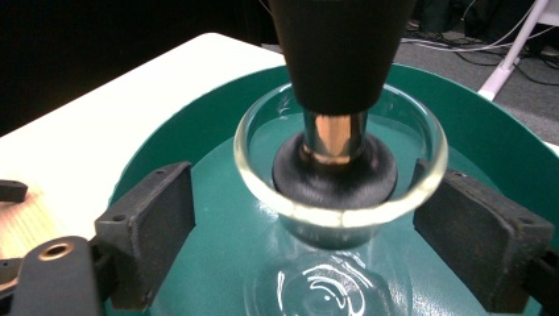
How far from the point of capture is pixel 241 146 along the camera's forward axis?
69 mm

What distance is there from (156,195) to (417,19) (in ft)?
6.801

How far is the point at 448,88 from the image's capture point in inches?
8.82

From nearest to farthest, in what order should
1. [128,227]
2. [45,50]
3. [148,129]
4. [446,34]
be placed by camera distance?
1. [128,227]
2. [148,129]
3. [45,50]
4. [446,34]

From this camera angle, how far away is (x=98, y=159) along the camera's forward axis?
0.338m

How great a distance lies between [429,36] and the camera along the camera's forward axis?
1.689m

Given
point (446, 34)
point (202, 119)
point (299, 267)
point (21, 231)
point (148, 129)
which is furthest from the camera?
point (446, 34)

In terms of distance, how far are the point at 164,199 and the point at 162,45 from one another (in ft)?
3.924

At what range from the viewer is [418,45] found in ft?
5.484

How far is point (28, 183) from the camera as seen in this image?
322 millimetres

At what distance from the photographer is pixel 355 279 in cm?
18.7

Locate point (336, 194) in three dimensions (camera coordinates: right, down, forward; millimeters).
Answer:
(15, 9, 74)

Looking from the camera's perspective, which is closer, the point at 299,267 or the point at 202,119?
the point at 299,267

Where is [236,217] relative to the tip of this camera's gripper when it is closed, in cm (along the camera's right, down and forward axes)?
(-4.3, 4.2, 11.8)

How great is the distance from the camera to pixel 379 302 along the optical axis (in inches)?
7.04

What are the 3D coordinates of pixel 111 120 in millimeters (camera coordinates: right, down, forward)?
(-228, -51, 388)

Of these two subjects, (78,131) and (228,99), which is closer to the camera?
(228,99)

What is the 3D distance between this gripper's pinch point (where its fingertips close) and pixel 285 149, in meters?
0.027

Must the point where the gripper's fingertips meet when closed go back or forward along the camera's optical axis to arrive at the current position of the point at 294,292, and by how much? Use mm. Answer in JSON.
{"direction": "forward", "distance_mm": 77}

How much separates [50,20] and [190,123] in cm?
89.2

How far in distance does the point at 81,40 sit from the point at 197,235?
0.979 metres

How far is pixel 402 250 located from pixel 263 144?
0.511 ft

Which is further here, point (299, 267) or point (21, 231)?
point (21, 231)

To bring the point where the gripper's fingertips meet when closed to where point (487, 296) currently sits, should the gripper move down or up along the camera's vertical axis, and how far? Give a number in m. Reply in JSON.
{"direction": "down", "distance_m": 0.026}

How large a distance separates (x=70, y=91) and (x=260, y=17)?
37.13 inches

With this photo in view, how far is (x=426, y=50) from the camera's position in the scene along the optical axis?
1.628 meters

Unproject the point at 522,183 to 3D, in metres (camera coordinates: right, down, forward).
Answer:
(0.164, 0.017, 0.191)
